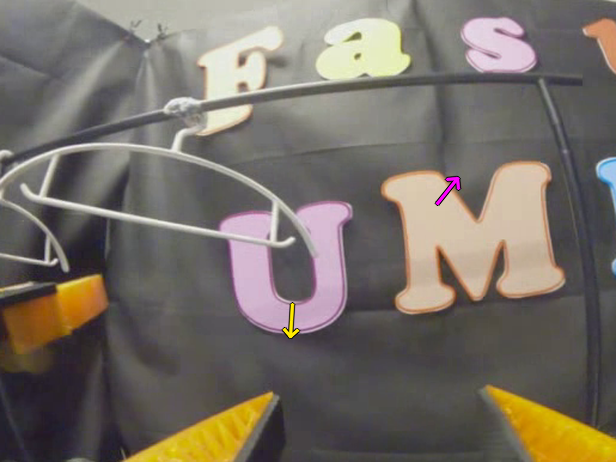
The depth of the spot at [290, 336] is 76.3 cm.
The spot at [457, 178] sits 71.8 cm from the camera.
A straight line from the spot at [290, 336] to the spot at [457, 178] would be 50.3 cm long.
